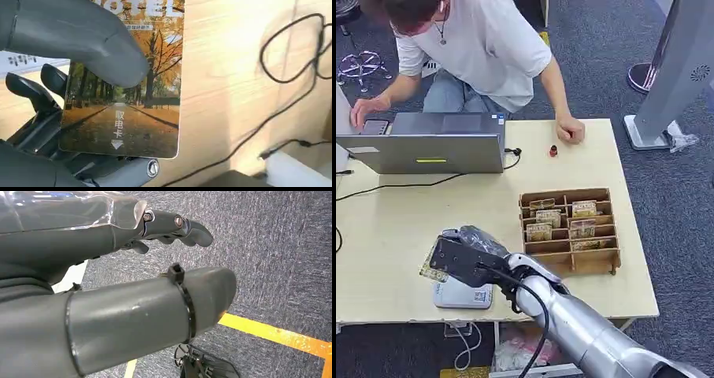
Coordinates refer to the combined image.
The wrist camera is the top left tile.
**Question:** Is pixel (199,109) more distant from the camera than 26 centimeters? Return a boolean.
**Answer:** True

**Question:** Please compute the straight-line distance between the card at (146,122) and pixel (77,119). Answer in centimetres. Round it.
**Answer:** Approximately 3 centimeters.

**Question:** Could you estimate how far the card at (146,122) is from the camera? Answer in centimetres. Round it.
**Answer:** Approximately 12 centimeters.

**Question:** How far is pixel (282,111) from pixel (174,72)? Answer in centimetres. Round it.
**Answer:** Approximately 50 centimeters.

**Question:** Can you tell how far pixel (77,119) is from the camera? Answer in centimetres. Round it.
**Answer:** Approximately 12 centimeters.

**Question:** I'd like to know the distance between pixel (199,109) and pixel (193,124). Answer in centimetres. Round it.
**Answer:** Approximately 3 centimeters.

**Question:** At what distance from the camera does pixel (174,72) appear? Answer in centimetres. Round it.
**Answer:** Approximately 12 centimeters.

